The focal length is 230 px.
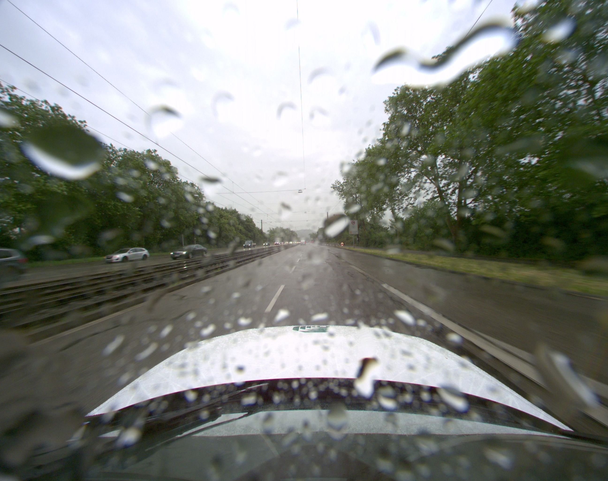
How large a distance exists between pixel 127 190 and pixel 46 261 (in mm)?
17496

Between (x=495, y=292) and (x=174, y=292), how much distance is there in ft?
31.4

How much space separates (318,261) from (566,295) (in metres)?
12.2

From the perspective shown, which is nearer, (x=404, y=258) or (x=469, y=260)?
(x=469, y=260)

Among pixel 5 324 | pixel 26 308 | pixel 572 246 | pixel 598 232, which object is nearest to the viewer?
pixel 5 324

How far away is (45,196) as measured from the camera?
65.9ft

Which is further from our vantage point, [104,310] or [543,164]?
[543,164]

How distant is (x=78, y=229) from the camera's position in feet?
86.4

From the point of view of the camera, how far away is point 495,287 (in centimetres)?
725

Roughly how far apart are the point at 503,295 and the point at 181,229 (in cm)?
4814

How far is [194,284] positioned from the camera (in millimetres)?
8502

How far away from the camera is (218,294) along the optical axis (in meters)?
6.75

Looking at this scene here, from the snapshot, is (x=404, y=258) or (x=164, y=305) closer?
(x=164, y=305)

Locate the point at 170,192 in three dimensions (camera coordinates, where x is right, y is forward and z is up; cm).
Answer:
(-2368, 3917, 787)

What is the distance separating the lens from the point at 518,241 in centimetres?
1628

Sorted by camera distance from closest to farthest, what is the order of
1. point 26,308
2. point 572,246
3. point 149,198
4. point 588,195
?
point 26,308 → point 588,195 → point 572,246 → point 149,198

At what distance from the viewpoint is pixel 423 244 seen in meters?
27.0

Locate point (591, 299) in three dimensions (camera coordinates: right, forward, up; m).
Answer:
(7.38, 5.92, -1.54)

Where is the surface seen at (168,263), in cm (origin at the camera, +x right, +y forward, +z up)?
(-1079, 1755, -182)

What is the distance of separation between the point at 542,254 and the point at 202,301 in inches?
780

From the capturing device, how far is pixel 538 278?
7988 mm

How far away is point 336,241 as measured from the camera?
236 feet

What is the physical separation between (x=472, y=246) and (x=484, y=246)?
0.99m
